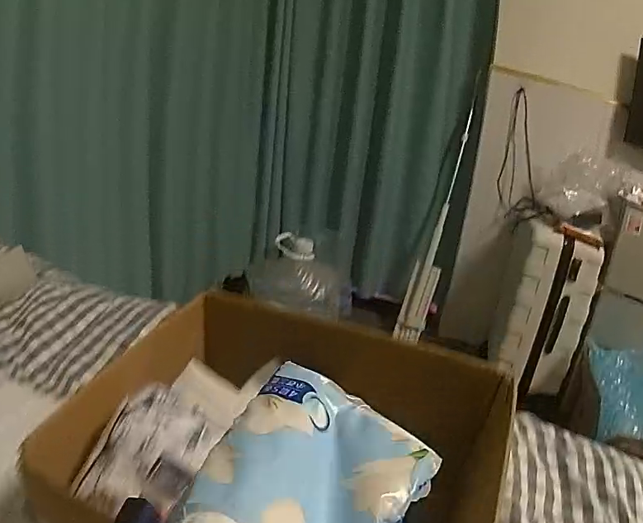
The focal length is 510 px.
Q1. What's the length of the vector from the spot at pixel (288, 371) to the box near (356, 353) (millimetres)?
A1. about 201 mm

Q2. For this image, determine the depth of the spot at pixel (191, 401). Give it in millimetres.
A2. about 271 mm

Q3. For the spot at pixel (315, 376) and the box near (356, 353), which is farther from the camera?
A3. the box near (356, 353)

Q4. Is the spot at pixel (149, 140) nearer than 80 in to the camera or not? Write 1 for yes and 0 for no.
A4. 1

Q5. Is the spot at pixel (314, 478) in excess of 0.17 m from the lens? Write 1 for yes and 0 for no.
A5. 0

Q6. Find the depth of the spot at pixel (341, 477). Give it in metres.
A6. about 0.106 m

